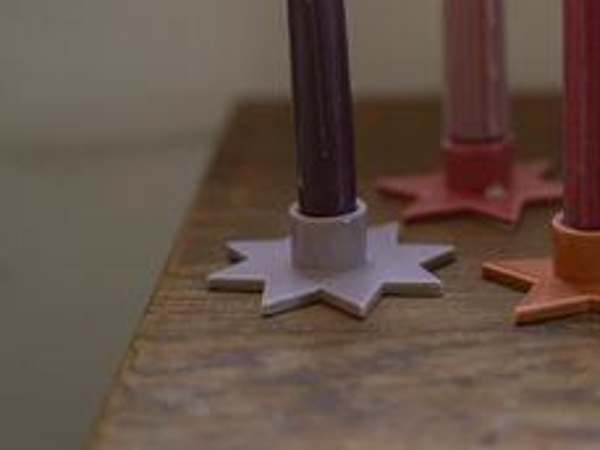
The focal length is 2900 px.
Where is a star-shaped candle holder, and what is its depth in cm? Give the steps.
Pixel: (331, 265)
Edges: (208, 278), (449, 260)
Span in pixels = √((449 − 208)² + (278 − 260)²) = 242 px
True span ≈ 8.4 cm
Distance from the camera = focal length × true span ÷ span in pixels = 2900 × 8.4 ÷ 242 = 100.7 cm
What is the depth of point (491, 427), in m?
0.892
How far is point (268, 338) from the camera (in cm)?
96.0
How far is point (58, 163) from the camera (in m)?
1.237
